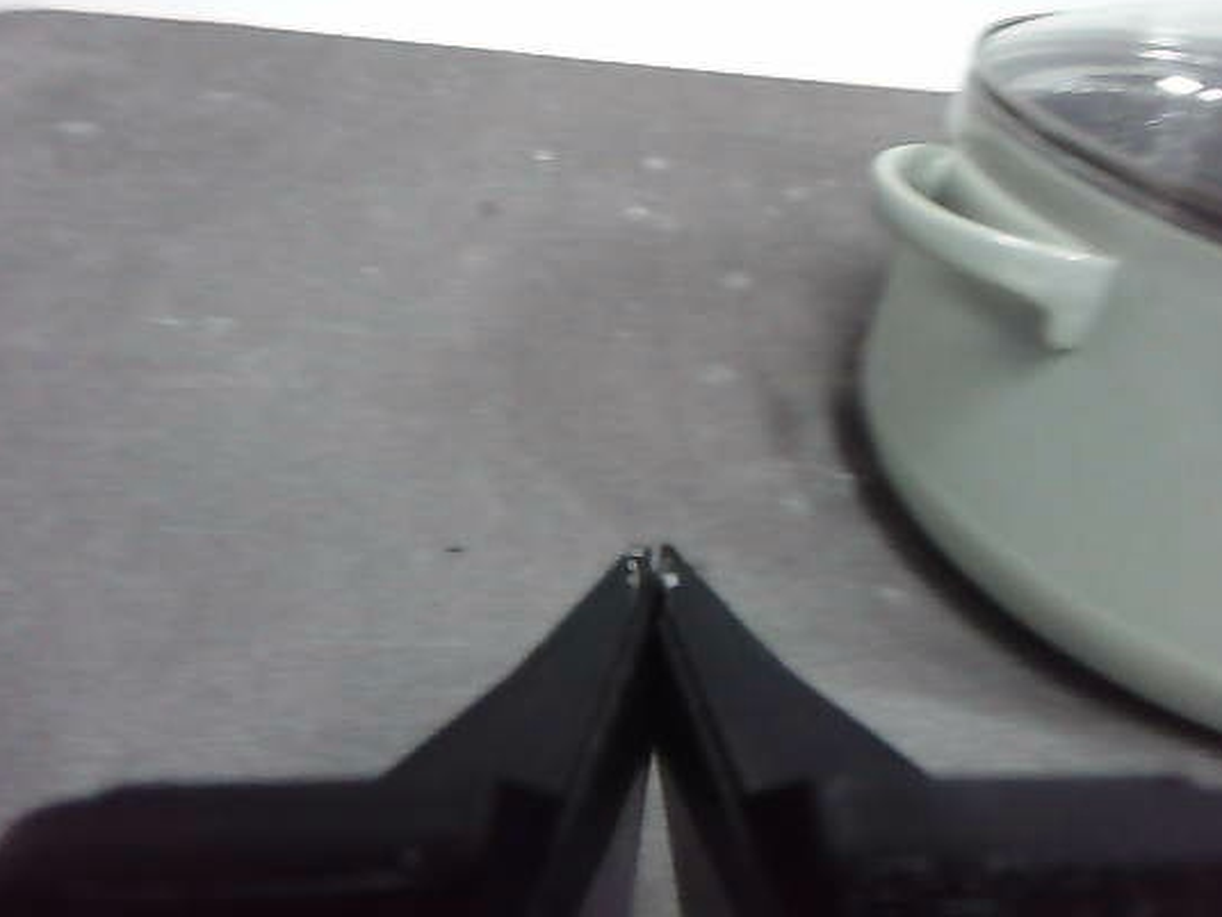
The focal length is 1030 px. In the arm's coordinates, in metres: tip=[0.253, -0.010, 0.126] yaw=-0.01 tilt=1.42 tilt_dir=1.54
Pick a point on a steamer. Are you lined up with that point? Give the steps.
Steamer: pixel (1138, 393)
Spot straight below the gripper: below the picture
Gap right in the picture ≈ 0.117 m
Gap up in the picture ≈ 0.104 m
Picture right, in the arm's axes = (cos(yaw), sin(yaw)) = (cos(-0.01), sin(-0.01)) = (1.000, -0.010)
Picture up, in the arm's axes = (-sin(yaw), cos(yaw)) = (0.010, 1.000)
Move = gap right · picture right + gap up · picture up = 0.117 · (1.000, -0.010) + 0.104 · (0.010, 1.000) = (0.118, 0.103) m
Target = tip + move = (0.253, -0.010) + (0.118, 0.103) = (0.371, 0.093) m
Distance to move = √(0.118² + 0.103²) = 0.157 m
Lined up (within 0.02 m)? 0.157 ≥ 0.02, so no
